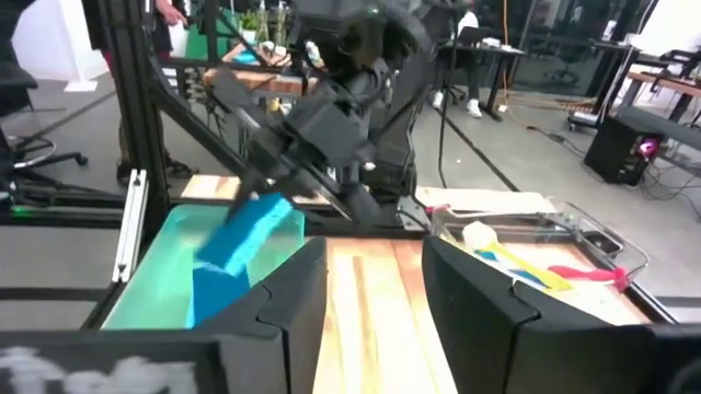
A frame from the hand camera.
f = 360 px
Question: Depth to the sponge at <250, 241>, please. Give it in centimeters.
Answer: approx. 28.6 cm

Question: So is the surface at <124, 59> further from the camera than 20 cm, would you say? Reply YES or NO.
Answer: YES

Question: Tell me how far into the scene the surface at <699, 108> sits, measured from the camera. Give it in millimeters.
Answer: approx. 3143 mm

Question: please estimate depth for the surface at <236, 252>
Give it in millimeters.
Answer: approx. 282 mm

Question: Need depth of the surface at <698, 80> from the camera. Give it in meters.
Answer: approx. 2.819 m

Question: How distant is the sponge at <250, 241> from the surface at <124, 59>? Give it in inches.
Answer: approx. 12.4 in

